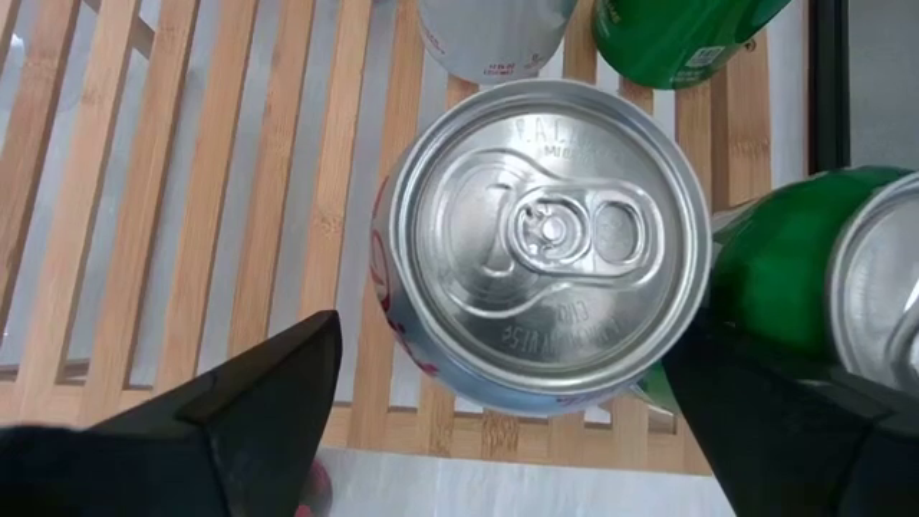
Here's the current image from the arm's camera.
Is the gripper currently to the right of the green can near [783, 273], so that it must move left?
no

What is the two-direction offset between the gripper axis and the silver can near [543, 246]?
You'd go 0.5 centimeters to the right and 2.8 centimeters up.

In the robot's wrist image, does the tool tip move up or down to aim at the green can near [783, 273]?
Up.

Give the depth of the silver can near [543, 246] relative to the camera.
8.3 centimeters.

What's the z-distance of the green can near [783, 273] from the camera?
I'd say 9.1 centimeters.

